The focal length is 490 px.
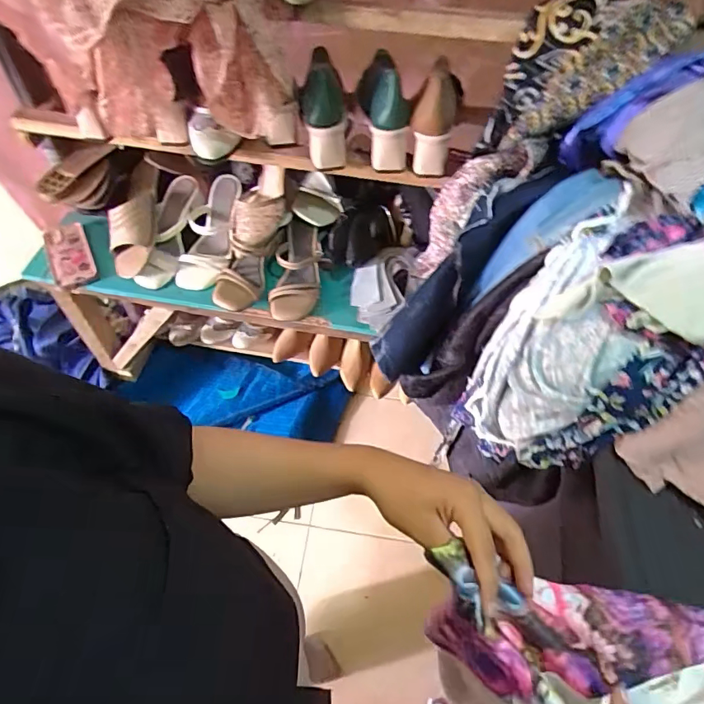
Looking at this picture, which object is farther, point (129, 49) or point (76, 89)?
point (76, 89)

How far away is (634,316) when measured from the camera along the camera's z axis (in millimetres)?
428

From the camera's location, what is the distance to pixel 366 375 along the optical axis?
1248 mm

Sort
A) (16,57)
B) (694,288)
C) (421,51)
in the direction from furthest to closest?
(421,51) > (16,57) > (694,288)

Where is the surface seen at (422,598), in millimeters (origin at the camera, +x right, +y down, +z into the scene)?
(172, 601, 1192)

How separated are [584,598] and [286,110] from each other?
0.709m

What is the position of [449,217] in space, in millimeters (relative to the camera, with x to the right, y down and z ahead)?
(129, -178, 644)

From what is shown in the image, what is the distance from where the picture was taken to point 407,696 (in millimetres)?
1088

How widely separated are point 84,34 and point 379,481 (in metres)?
0.560

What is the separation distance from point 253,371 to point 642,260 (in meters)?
1.154

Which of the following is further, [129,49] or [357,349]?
[357,349]

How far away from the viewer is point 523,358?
51.5 cm

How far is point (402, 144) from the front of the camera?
2.307 feet

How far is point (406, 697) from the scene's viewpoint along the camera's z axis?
1.087 metres

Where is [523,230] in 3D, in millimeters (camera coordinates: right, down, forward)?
(190, -134, 540)

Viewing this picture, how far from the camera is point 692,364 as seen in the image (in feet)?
1.407

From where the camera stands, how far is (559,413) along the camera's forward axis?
0.488 metres

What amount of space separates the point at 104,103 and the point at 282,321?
44.7cm

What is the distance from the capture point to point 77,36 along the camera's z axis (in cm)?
52.6

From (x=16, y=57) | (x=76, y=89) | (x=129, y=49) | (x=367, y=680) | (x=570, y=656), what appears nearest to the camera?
(x=570, y=656)

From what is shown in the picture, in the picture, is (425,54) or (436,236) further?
(425,54)

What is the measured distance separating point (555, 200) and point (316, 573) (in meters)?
1.081

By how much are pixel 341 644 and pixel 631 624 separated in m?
0.953
